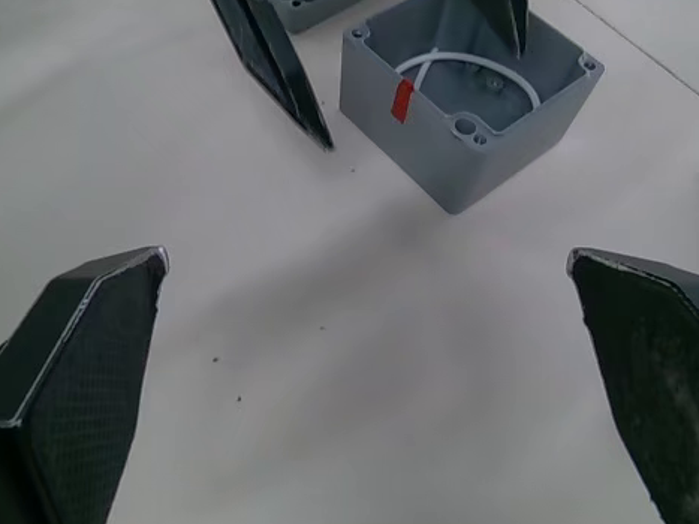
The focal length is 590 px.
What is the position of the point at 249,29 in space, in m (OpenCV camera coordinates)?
(-0.036, -0.083, 0.204)

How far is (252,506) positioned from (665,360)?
138 mm

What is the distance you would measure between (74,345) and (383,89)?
0.585 feet

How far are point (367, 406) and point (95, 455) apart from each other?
132 mm

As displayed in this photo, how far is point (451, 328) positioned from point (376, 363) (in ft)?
0.098

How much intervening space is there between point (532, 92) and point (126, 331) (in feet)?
0.707

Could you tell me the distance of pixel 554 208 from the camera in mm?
238

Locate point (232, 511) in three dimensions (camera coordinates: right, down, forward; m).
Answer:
(-0.036, 0.076, 0.179)

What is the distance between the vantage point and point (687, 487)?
0.246ft

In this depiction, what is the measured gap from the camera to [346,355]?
204 mm

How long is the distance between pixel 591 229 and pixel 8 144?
243mm

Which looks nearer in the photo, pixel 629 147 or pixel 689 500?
pixel 689 500

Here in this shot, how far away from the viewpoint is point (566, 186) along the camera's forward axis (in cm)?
24.3

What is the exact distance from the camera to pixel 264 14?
0.671ft

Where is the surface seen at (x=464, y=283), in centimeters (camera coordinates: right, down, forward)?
(4.2, 0.8, 22.0)

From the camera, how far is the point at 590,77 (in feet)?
0.712

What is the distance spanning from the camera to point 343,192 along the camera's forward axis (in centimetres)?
23.8

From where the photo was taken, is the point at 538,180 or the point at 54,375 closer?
the point at 54,375

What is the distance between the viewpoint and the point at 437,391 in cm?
19.9

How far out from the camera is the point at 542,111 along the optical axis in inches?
8.18
